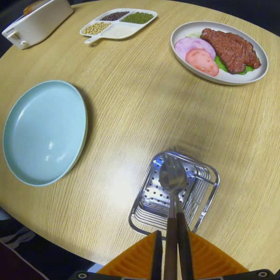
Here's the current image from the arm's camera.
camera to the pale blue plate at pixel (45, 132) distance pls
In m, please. 0.295
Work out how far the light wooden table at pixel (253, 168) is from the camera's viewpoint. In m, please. 0.249
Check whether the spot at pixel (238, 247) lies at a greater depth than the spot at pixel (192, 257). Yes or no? yes
